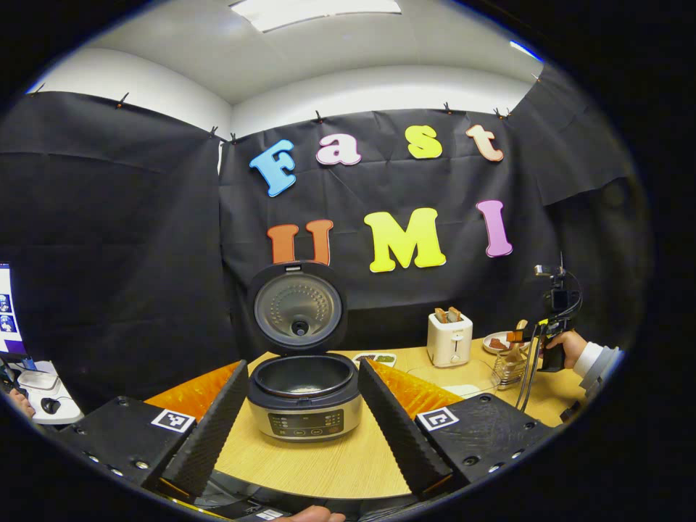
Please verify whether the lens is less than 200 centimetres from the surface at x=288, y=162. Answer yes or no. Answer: yes
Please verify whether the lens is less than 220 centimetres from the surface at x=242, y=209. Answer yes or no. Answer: yes
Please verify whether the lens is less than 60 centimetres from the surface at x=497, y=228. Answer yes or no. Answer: no
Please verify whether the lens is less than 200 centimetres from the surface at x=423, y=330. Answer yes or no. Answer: yes
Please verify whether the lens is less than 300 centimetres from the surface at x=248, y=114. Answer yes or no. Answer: yes
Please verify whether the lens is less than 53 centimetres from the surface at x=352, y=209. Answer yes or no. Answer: no
